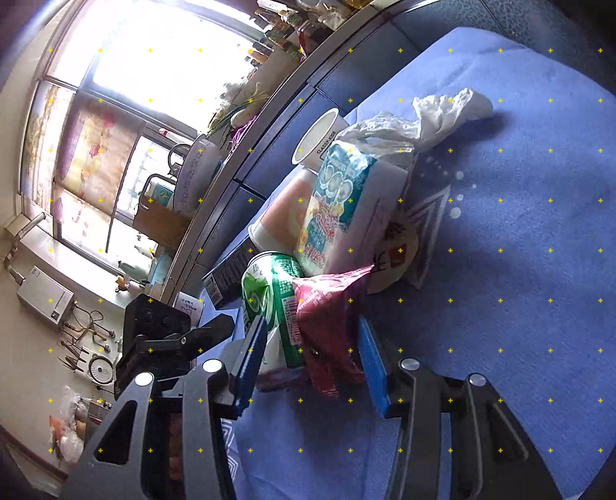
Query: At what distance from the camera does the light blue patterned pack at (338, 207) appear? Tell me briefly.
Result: 6.1 inches.
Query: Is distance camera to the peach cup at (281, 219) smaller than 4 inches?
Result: nope
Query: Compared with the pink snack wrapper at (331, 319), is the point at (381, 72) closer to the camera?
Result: nope
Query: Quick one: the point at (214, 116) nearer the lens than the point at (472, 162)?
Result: nope
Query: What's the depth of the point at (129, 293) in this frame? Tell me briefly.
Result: Its depth is about 56.1 inches.
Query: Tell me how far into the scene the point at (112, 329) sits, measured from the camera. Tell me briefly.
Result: About 48.6 inches.
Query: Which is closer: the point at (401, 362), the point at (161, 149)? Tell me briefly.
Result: The closer one is the point at (401, 362).
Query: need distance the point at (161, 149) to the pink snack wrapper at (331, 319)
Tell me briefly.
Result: 61.3 inches or so.
